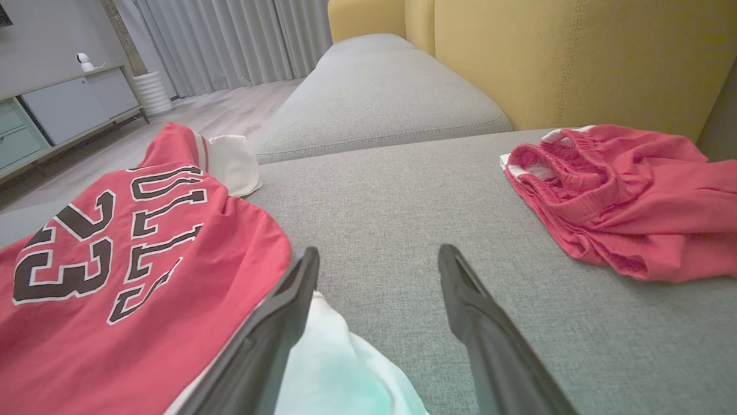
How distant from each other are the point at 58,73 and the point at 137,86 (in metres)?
0.559

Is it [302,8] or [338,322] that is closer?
[338,322]

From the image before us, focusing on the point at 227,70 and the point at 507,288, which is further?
the point at 227,70

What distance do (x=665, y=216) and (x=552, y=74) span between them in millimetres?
405

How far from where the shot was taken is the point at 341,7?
2470 millimetres

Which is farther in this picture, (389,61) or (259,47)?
(259,47)

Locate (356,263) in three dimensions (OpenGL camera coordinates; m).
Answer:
(-0.009, -0.041, -0.211)

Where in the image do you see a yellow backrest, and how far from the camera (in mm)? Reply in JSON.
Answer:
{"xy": [591, 51], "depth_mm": 444}

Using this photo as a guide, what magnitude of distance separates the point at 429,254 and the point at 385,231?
0.043 m

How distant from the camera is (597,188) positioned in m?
0.205

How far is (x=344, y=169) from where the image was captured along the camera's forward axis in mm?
351

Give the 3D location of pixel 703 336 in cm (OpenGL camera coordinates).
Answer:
(17.6, -6.7, -13.8)

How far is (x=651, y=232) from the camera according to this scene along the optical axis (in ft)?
0.591

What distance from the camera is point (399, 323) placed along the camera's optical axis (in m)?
0.169

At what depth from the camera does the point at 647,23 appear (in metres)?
0.409

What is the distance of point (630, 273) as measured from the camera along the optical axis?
16.3cm

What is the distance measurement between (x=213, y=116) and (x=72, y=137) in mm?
920

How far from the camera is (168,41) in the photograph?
131.59 inches
